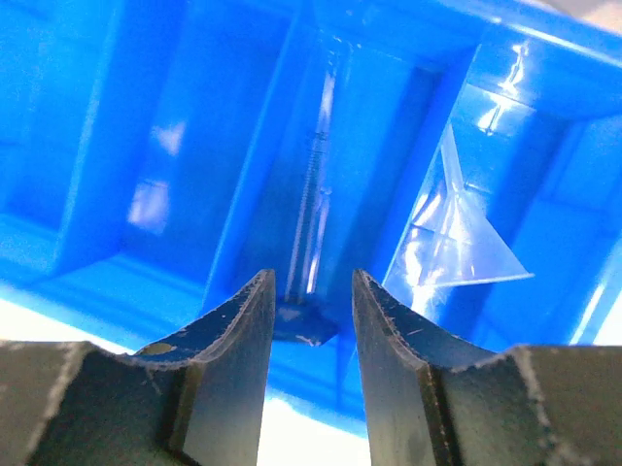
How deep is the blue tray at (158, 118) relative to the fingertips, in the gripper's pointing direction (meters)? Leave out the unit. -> 0.128
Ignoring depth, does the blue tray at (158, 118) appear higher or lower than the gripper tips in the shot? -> higher
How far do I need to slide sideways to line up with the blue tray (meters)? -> left: 0.098
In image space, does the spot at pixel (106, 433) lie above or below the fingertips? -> below
